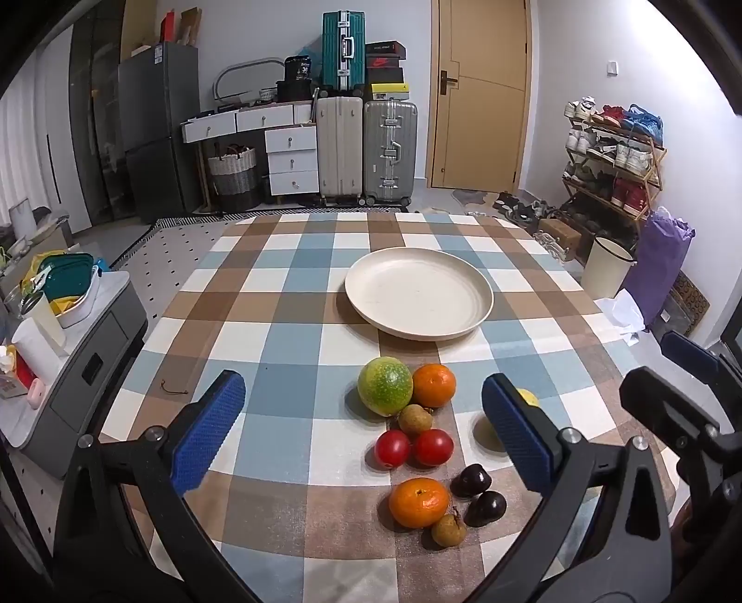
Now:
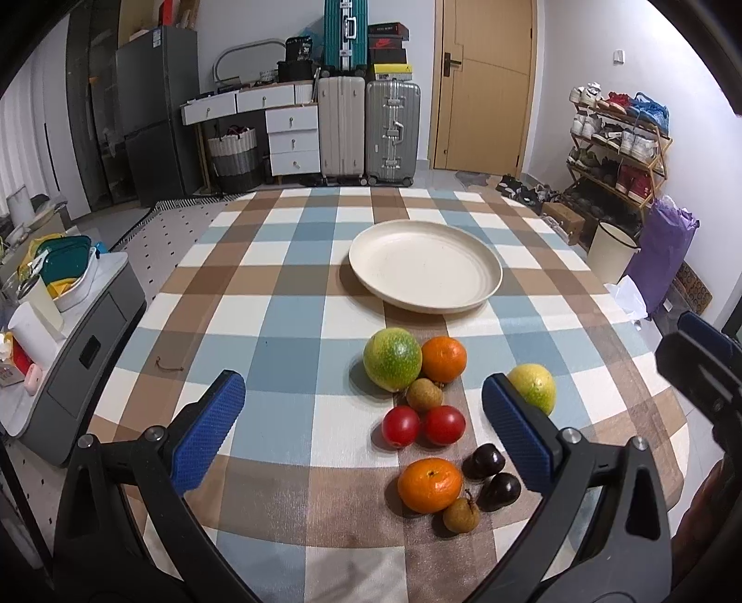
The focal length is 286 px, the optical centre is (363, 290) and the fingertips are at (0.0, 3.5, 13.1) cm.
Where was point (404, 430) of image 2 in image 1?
[395, 452]
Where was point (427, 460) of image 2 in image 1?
[416, 480]
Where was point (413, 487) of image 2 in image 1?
[403, 504]
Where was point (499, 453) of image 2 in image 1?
[485, 473]
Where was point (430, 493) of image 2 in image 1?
[418, 510]
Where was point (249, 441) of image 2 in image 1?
[250, 460]
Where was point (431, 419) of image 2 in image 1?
[421, 441]
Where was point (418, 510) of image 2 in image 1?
[407, 526]
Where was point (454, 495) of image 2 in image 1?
[441, 511]
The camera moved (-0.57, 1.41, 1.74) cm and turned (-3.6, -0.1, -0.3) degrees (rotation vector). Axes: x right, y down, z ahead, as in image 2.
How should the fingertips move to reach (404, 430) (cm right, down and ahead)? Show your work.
Same point in image 1: (395, 452)
Lens distortion: large, but it mostly cancels out here
With the camera's turn undone = (395, 452) rotated by (3.6, 0.1, 0.3) degrees = (394, 429)
Disparity in x = 394 − 404 = -10 px
Pixels from centre = 394 − 363 = 31 px
Depth = (focal length × move right − pixels from centre × move ahead) / disparity = (286 × (-0.57) − 31 × 1.74) / (-10) = (-163.02 − 53.94) / (-10) = -216.96 / (-10) = 21.7 cm
Right of the camera ≈ 3.4 cm
Down from the camera ≈ 11.7 cm
From the fingertips = (right, down, depth) − fingertips = (3.4, 11.7, 21.7) − (0.0, 3.5, 13.1) = (3.4, 8.2, 8.6) cm
If I closed now, would that point be between the fingertips? no
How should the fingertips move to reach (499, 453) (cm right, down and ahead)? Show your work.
Same point in image 1: (485, 473)
Lens distortion: large, but it mostly cancels out here
With the camera's turn undone = (485, 473) rotated by (3.6, 0.1, 0.3) degrees = (480, 449)
Disparity in x = 480 − 499 = -19 px
Pixels from centre = 480 − 363 = 117 px
Depth = (focal length × move right − pixels from centre × move ahead) / disparity = (286 × (-0.57) − 117 × 1.74) / (-19) = (-163.02 − 203.58) / (-19) = -366.6 / (-19) = 19.3 cm
Right of the camera ≈ 11.5 cm
Down from the camera ≈ 13.8 cm
From the fingertips = (right, down, depth) − fingertips = (11.5, 13.8, 19.3) − (0.0, 3.5, 13.1) = (11.5, 10.3, 6.2) cm
If I closed now, would that point be between the fingertips? no
